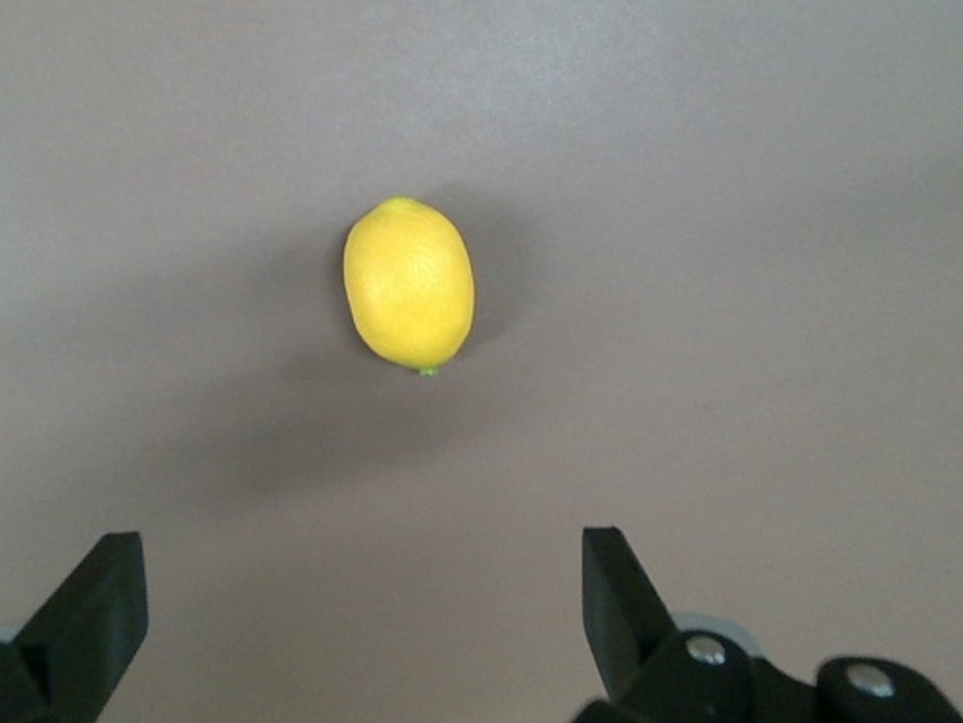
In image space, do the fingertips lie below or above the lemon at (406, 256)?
Below
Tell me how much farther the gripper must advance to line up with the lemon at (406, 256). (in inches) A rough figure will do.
About 8 in
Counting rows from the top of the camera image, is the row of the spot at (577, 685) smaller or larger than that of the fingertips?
Larger
